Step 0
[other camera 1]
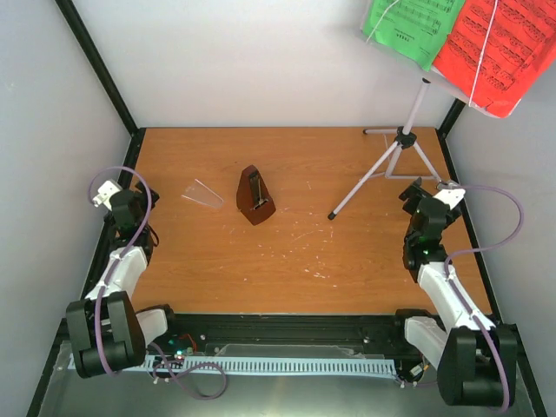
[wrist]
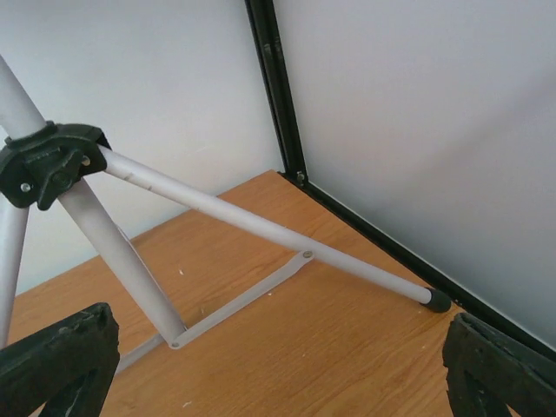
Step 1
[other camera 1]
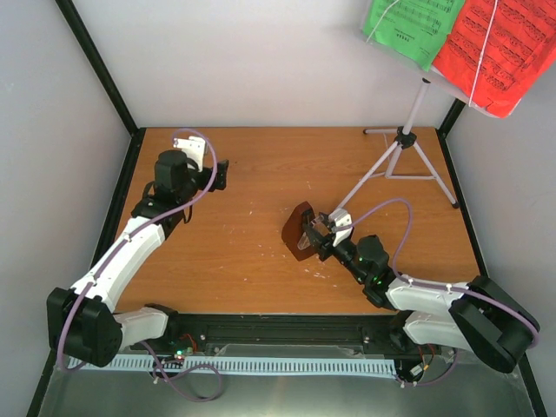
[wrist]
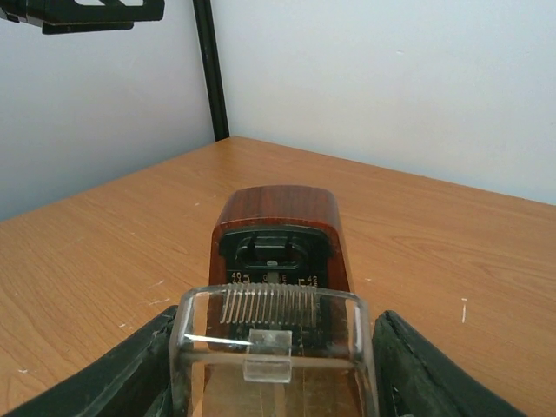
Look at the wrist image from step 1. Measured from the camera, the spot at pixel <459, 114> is 0.509 m away.
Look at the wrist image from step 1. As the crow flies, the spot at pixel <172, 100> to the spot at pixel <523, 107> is 0.673 m.
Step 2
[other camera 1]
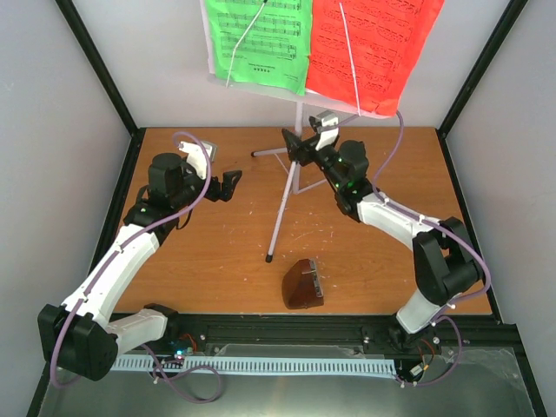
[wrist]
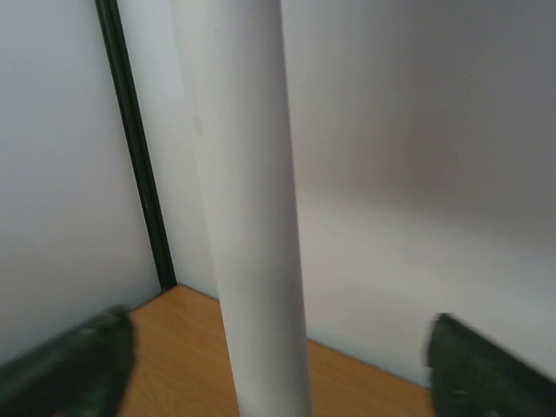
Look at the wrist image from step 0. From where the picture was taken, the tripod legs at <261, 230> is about 0.231 m away.
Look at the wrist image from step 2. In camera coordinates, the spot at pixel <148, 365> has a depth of 0.532 m.
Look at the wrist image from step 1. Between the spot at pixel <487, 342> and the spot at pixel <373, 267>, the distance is 0.128 m.
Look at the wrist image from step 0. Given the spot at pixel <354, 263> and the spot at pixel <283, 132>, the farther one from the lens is the spot at pixel <283, 132>.
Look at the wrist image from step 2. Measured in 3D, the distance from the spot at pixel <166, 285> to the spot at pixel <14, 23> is 0.572 m.
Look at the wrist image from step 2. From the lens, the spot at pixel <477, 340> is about 0.079 m away.
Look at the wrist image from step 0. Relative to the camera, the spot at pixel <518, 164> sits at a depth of 0.251 m.
